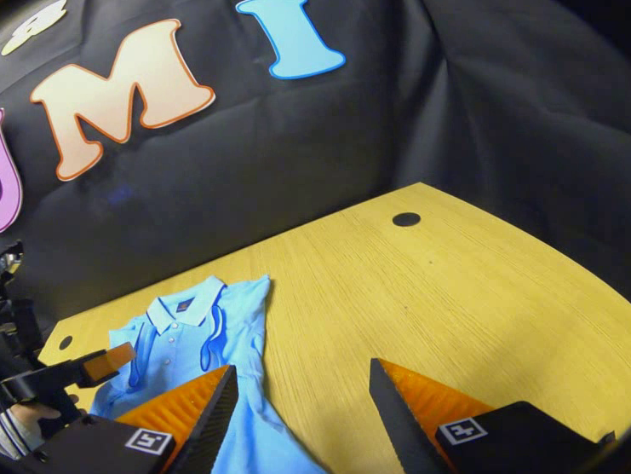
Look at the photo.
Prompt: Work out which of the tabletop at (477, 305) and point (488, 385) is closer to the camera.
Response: Point (488, 385)

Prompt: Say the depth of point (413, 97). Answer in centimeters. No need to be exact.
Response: About 58 cm

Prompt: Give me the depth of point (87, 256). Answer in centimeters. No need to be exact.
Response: About 45 cm

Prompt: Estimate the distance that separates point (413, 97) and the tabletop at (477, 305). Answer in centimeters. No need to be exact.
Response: About 58 cm

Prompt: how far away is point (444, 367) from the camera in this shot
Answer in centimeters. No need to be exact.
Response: About 23 cm

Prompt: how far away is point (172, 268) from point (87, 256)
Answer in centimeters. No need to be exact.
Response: About 22 cm

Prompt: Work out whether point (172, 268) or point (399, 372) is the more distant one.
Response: Point (172, 268)

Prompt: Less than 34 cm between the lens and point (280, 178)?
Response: Nope

